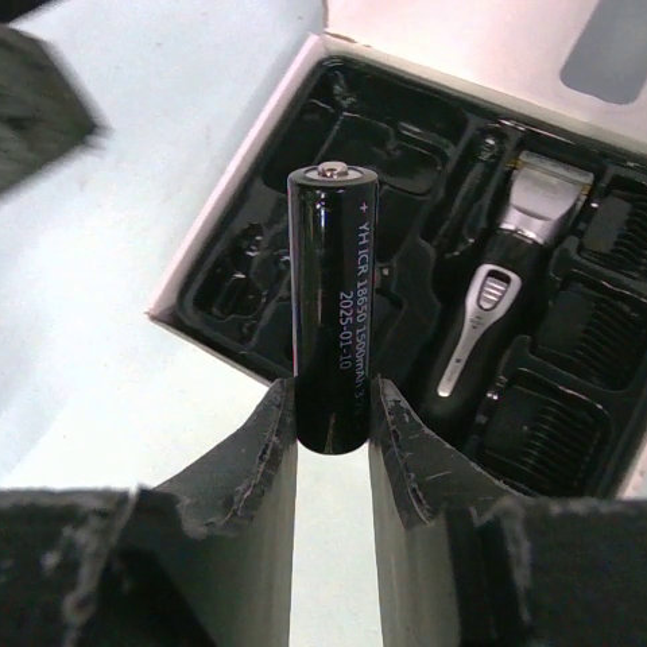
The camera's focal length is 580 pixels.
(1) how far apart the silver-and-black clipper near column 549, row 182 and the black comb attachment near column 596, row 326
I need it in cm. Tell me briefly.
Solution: Straight line: 9.1 cm.
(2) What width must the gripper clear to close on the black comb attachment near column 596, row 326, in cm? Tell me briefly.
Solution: Looks like 5.1 cm.
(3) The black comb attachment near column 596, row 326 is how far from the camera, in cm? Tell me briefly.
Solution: Somewhere near 29.9 cm.
